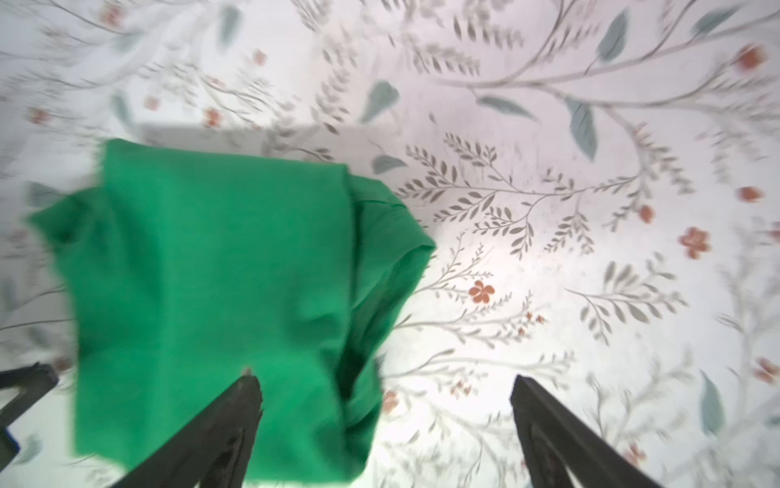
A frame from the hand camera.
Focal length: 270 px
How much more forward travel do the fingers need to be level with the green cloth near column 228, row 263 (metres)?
Approx. 0.072 m
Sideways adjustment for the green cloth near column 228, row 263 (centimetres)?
8.9 cm to the left
